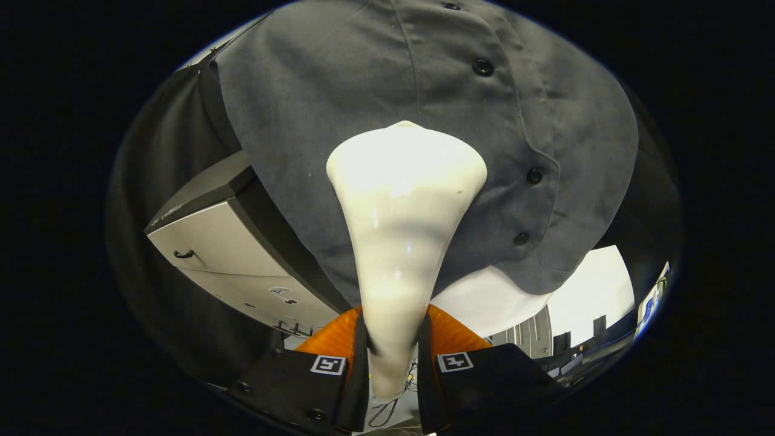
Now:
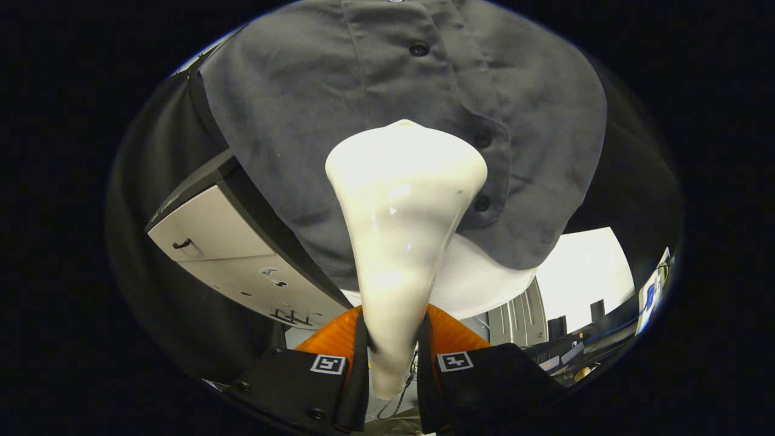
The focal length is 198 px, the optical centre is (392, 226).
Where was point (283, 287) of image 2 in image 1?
[292, 304]
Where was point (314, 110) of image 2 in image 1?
[357, 124]
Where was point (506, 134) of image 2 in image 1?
[557, 171]
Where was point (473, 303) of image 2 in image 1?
[490, 323]
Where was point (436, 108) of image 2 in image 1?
[496, 140]
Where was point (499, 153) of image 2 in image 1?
[546, 190]
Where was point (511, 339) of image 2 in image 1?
hidden
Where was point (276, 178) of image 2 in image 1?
[304, 202]
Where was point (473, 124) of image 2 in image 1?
[530, 160]
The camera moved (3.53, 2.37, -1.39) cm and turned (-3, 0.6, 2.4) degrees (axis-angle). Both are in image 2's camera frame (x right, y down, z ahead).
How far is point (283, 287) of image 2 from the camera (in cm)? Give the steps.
Same point in image 1: (292, 304)
Lens distortion: too large to triangulate
Depth ≈ 37.5 cm
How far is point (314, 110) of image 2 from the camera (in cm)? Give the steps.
Same point in image 1: (357, 124)
Lens distortion: too large to triangulate
Depth ≈ 12.6 cm
